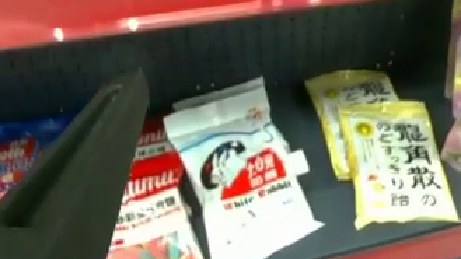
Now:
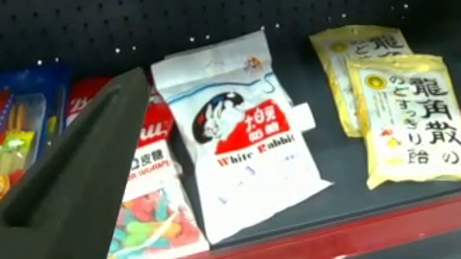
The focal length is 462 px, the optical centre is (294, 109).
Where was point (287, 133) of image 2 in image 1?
[284, 179]
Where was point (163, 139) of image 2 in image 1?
[174, 186]
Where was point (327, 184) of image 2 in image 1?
[319, 225]
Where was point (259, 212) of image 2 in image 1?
[259, 252]
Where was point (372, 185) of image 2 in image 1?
[359, 226]
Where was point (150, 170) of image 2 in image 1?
[164, 214]
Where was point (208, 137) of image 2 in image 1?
[214, 184]
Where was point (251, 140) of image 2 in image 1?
[252, 186]
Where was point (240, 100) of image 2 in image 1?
[242, 148]
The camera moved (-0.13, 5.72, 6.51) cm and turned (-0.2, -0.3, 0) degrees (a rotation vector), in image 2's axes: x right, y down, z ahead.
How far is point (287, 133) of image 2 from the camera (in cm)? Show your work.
In image 1: (284, 179)
Lens distortion: small
Corrected for the turn = (284, 179) rotated by (0.2, 0.3, 0) degrees = (286, 177)
Disparity in y = 177 - 133 = 44 px
Pixels from centre = 177 - 109 = 68 px
Depth = (focal length * move down - pixels from centre * move ahead) / disparity = (462 * 5.72 - 68 * 6.51) / 44 = (2642.64 - 442.68) / 44 = 2199.96 / 44 = 50.0 cm
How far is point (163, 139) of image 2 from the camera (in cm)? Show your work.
In image 1: (174, 186)
Lens distortion: small
Corrected for the turn = (174, 186) rotated by (0.2, 0.3, 0) degrees = (177, 184)
Disparity in y = 184 - 139 = 45 px
Pixels from centre = 184 - 109 = 75 px
Depth = (focal length * move down - pixels from centre * move ahead) / disparity = (462 * 5.72 - 75 * 6.51) / 45 = (2642.64 - 488.25) / 45 = 2154.39 / 45 = 47.9 cm
